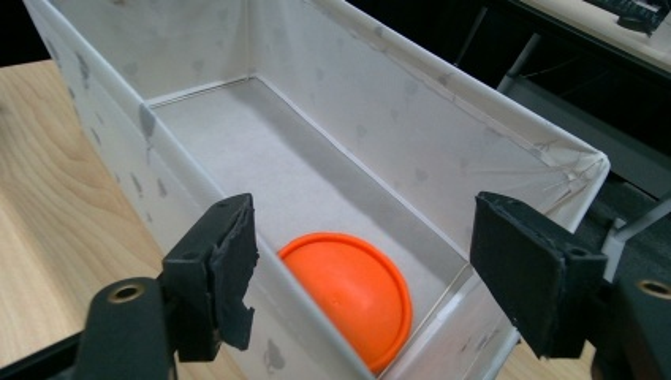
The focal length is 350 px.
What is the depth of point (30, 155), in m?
0.385
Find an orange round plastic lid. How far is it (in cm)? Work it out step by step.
Location: (348, 293)
Edge pixels: (314, 232), (402, 342)
Size in the image = √((402 − 314)² + (342 − 232)²) = 141 px
Physical size ≈ 14.3 cm
Distance from the camera = focal length × physical size / size in the image = 350 × 14.3 / 141 = 35.5 cm
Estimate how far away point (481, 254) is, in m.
0.096
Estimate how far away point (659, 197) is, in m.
1.288
